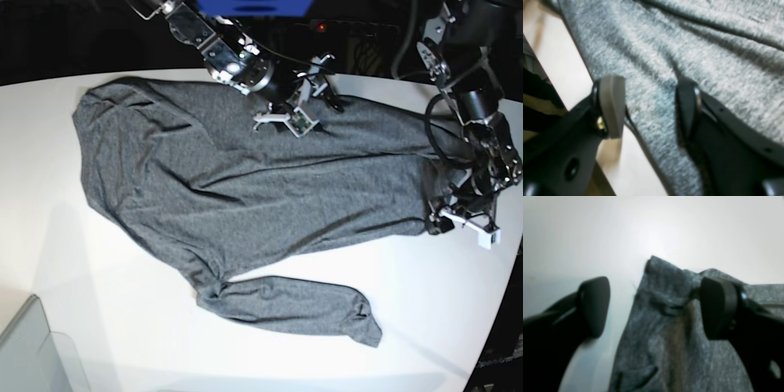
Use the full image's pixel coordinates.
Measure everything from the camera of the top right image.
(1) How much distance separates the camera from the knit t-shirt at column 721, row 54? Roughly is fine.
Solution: About 127 millimetres.
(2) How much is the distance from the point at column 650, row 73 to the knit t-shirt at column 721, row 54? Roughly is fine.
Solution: About 63 millimetres.
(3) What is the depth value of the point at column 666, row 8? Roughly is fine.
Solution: About 146 millimetres.
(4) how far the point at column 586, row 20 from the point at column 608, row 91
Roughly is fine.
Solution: About 137 millimetres.
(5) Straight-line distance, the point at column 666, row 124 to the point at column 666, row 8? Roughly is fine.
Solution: About 112 millimetres.
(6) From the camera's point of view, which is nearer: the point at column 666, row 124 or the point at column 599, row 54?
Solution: The point at column 666, row 124.
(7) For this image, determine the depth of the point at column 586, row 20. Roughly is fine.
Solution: About 172 millimetres.
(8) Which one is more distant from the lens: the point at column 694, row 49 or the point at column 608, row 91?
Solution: The point at column 694, row 49.
